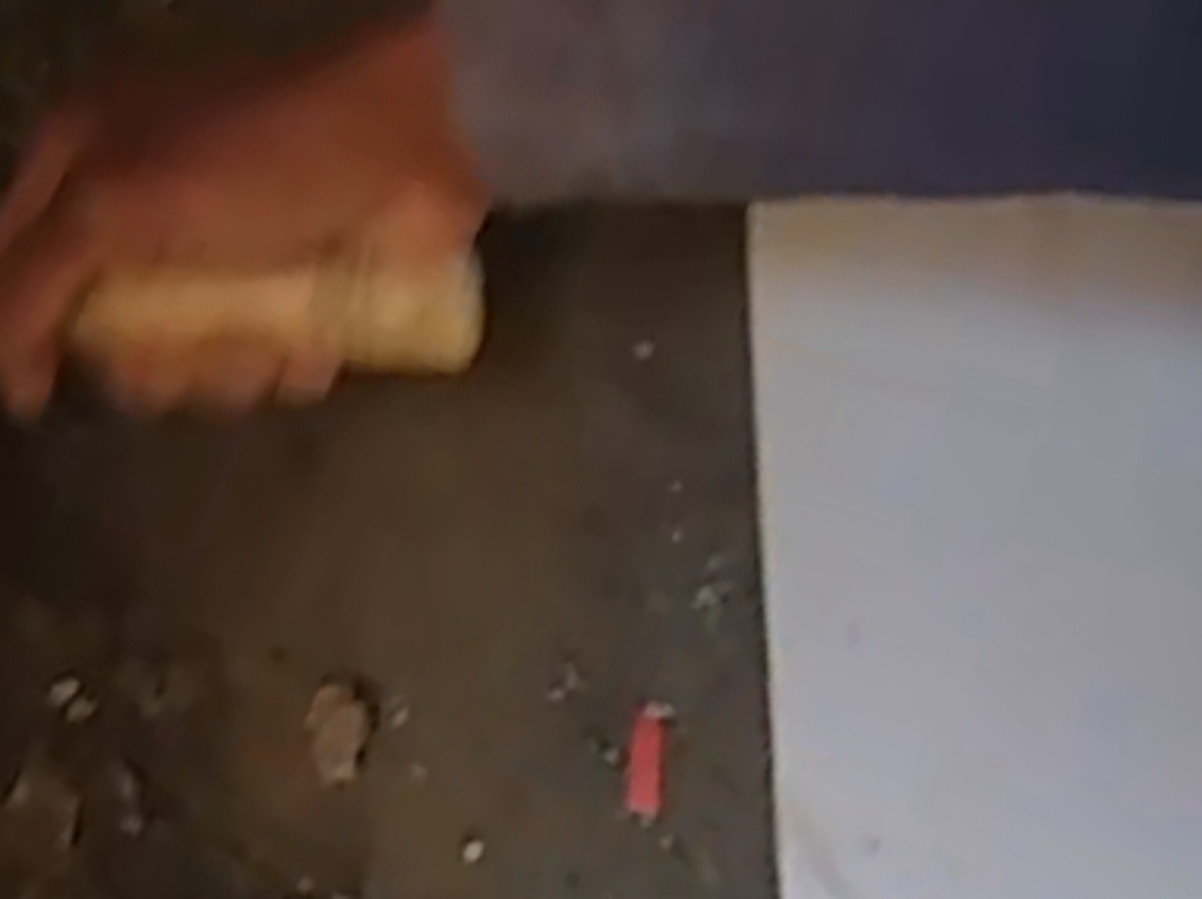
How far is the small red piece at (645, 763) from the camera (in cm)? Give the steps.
Edge pixels: (650, 705), (642, 820)
Actual size ≈ 3.2 cm
Apparent size = √((650 − 642)² + (820 − 705)²) = 115 px
Focal length ≈ 1830 px
Depth = focal length × actual size / apparent size = 1830 × 3.2 / 115 = 50.9 cm
